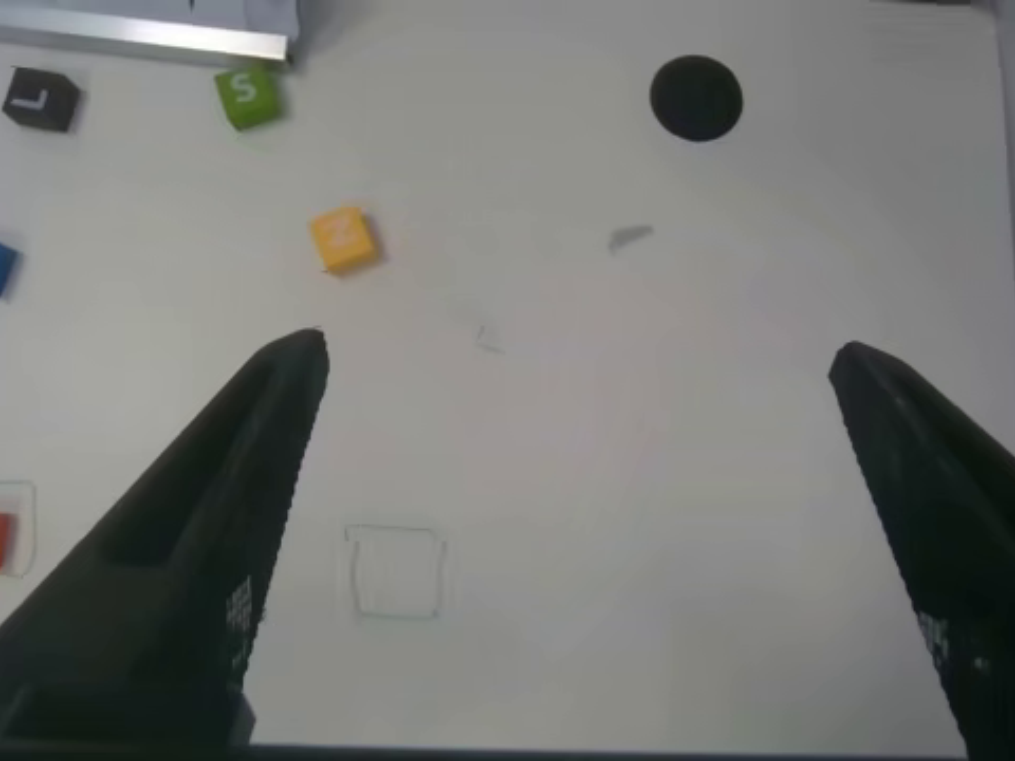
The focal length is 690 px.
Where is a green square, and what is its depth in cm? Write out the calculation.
Position in the image: (246, 87)
Edges: (240, 71), (257, 123)
Apparent size = √((257 - 240)² + (123 - 71)²) = 55 px
Actual size ≈ 3.1 cm
Distance from the camera = focal length · actual size / apparent size = 690 · 3.1 / 55 = 38.9 cm
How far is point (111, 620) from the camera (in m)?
0.07
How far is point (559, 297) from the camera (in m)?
0.40
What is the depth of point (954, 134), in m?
0.43
